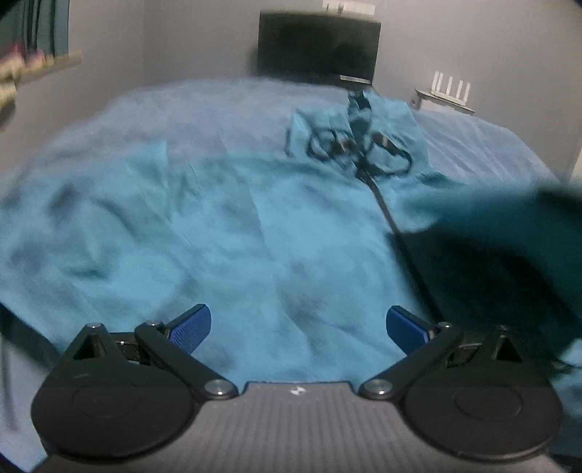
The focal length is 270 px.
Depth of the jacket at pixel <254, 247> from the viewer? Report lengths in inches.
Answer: roughly 10.2 inches
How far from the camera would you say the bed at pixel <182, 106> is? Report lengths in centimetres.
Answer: roughly 68.9 centimetres
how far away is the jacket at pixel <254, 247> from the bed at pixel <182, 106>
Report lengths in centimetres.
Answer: roughly 66.7 centimetres
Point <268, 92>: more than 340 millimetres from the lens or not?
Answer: yes
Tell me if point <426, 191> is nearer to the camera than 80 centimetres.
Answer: yes
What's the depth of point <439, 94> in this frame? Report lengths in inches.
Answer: roughly 61.2 inches
